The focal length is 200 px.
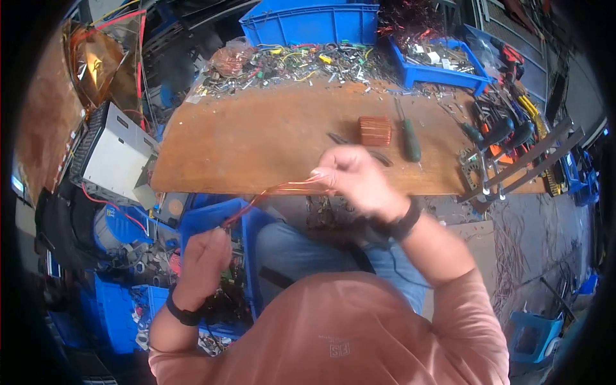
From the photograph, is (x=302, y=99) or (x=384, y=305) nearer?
(x=384, y=305)

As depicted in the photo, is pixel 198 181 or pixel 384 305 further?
pixel 198 181

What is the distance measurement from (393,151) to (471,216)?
97.9cm

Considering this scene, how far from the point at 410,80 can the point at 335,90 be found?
0.721 ft

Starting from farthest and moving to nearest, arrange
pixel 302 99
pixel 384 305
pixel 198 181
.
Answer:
pixel 302 99
pixel 198 181
pixel 384 305

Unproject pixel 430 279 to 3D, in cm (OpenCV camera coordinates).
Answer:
(18.5, 14.6, 25.1)

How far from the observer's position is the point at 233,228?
36.35 inches

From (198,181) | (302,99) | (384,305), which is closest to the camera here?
(384,305)

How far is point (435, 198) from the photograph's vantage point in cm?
103.9

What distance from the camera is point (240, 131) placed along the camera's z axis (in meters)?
0.50

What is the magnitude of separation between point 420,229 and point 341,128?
302 millimetres

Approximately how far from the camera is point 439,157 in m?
0.39

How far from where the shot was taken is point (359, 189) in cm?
22.9

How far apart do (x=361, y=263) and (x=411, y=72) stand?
525 mm

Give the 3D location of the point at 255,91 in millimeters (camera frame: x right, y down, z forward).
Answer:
(-184, -305, 556)

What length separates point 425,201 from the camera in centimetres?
104.2

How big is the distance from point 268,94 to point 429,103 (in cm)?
47.0

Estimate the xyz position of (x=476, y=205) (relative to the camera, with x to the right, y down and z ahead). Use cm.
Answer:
(103.2, 11.4, 93.4)

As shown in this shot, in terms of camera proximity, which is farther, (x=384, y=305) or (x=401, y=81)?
(x=401, y=81)

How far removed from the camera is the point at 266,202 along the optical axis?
1177 mm

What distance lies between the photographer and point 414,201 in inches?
40.95

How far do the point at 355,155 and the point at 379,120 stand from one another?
0.20m

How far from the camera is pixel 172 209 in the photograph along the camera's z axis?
792mm
